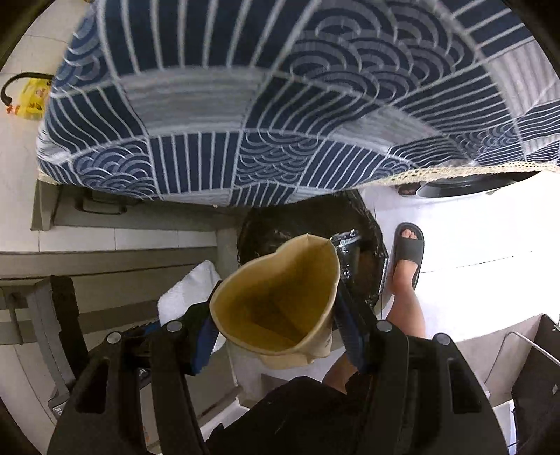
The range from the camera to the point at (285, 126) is 6.0 inches.
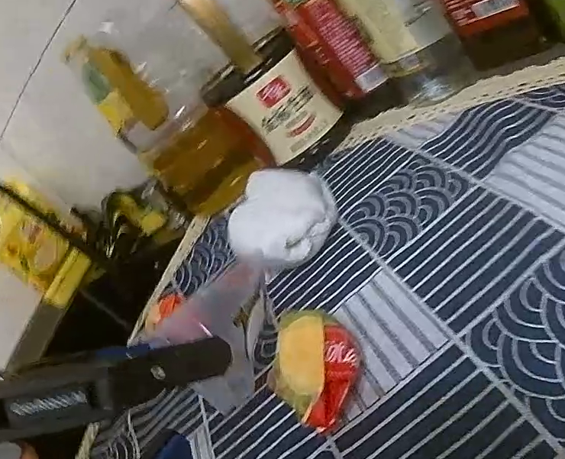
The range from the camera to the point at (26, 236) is 30.5 inches.
